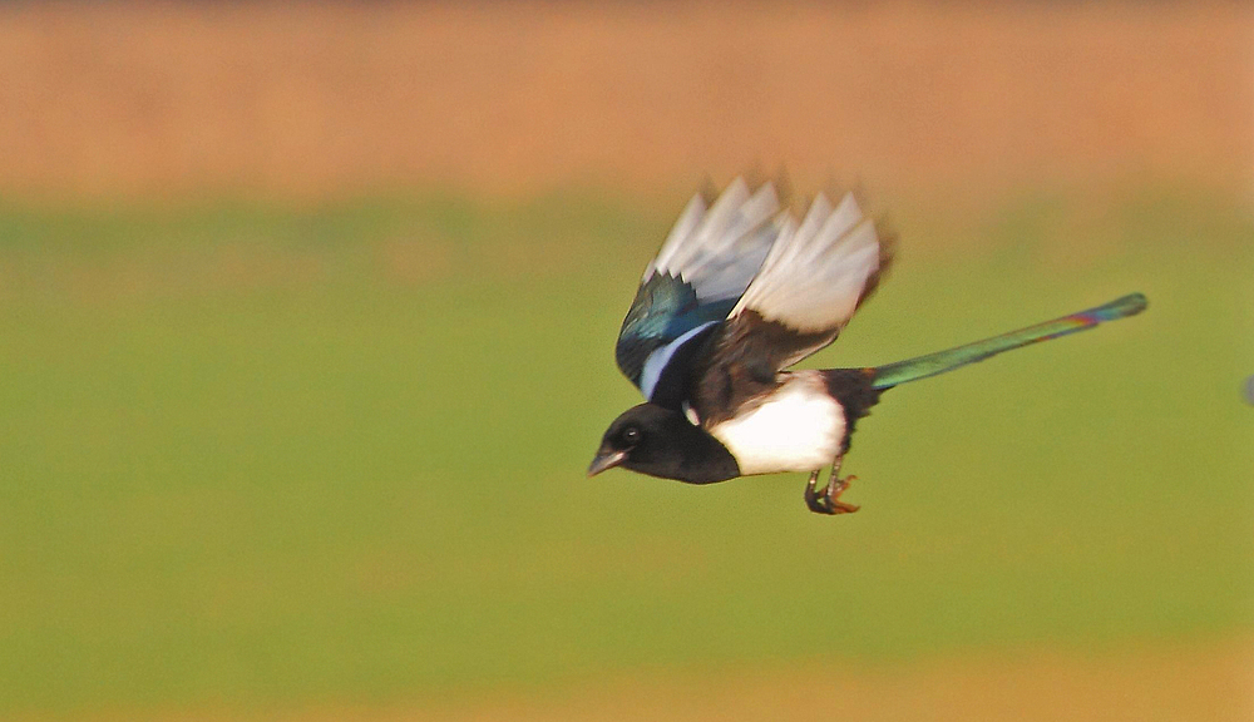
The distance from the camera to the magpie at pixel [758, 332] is 2401 mm.
